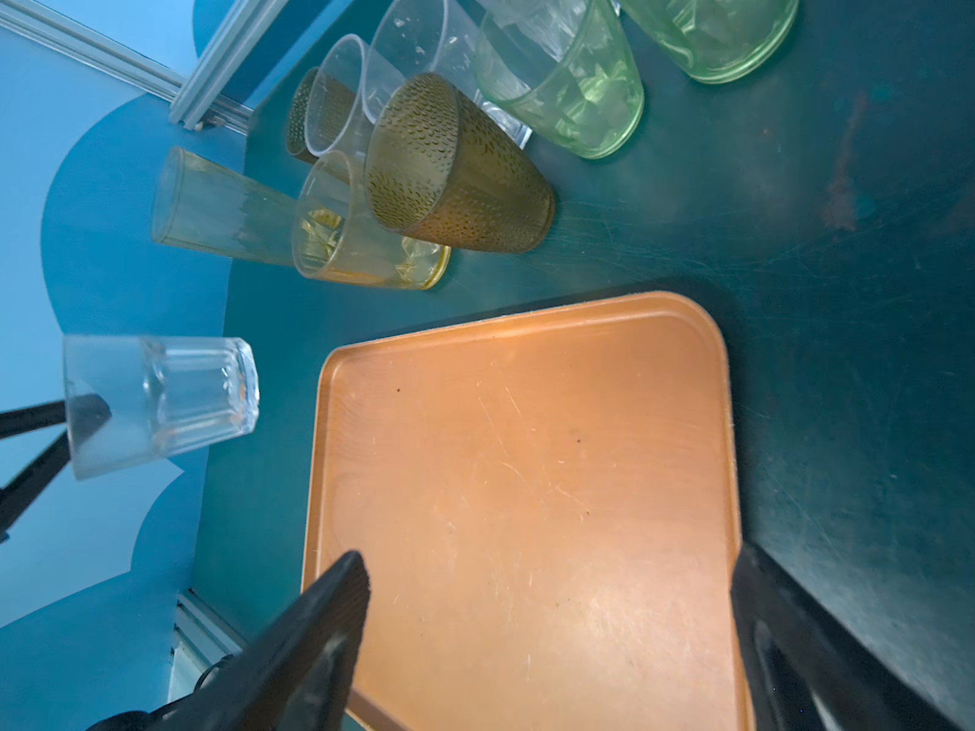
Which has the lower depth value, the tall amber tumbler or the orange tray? tall amber tumbler
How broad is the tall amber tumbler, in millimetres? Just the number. 70
